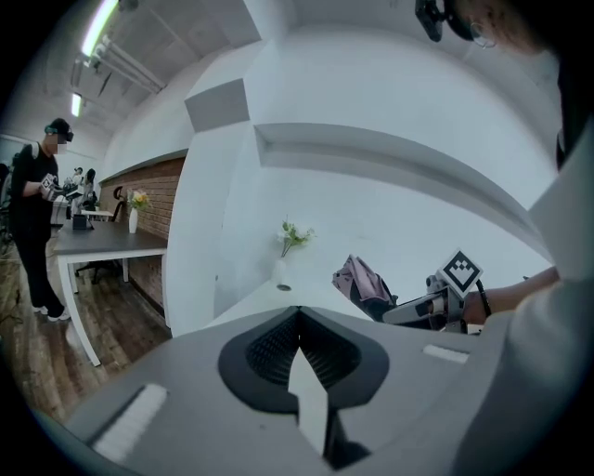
(1) How far away from the viewer does the spot at pixel (259, 124) sit? Reply in plain English.
Solution: Approximately 53.8 centimeters.
(2) Depth of the spot at pixel (234, 198) from the viewer? Reply in plain English.
Solution: Maybe 56.5 centimeters.
(3) What's the camera depth reading for the spot at pixel (409, 311)? Reply in plain English.
Solution: 16.9 centimeters, roughly.
(4) What distance is the spot at pixel (264, 183) from the camera at? Reply in plain English.
Solution: Estimated at 69.4 centimeters.
(5) At what distance from the camera does the spot at pixel (375, 269) appear? Reply in plain English.
Solution: Depth: 58.8 centimeters.
(6) which is nearer, the spot at pixel (337, 337) or the spot at pixel (227, 270)
Reply in plain English.
Solution: The spot at pixel (337, 337).
(7) Based on this photo, what's the distance between the spot at pixel (234, 198) and the spot at pixel (409, 311)? Reply in plain English.
Solution: Roughly 66.0 centimeters in a straight line.
